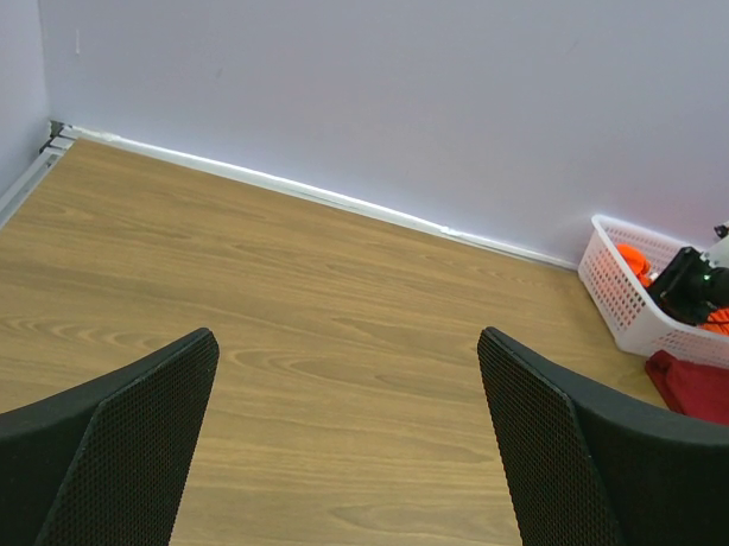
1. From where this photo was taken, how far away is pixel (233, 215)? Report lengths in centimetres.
62.4
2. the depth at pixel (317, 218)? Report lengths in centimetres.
68.7
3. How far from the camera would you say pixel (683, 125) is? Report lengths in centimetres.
71.2
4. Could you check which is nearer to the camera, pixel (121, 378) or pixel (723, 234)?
pixel (121, 378)
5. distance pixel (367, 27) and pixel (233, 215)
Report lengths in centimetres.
29.8
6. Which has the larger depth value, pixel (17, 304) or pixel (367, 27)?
pixel (367, 27)
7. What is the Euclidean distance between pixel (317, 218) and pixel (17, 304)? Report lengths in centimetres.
38.1
